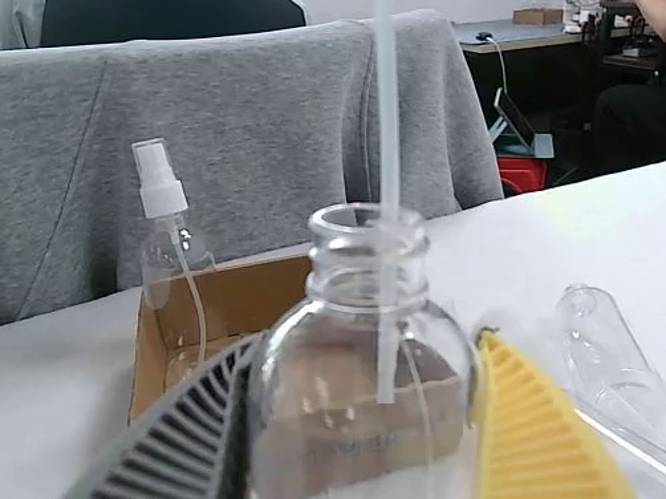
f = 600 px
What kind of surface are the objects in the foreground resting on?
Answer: A white tabletop
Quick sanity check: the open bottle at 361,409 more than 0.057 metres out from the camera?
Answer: yes
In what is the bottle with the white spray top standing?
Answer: An open cardboard box
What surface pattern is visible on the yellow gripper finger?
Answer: Parallel ridges
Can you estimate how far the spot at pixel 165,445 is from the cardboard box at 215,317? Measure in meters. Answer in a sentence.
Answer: The estimated distance from the spot at pixel 165,445 to the cardboard box at 215,317 is 0.377 metres.
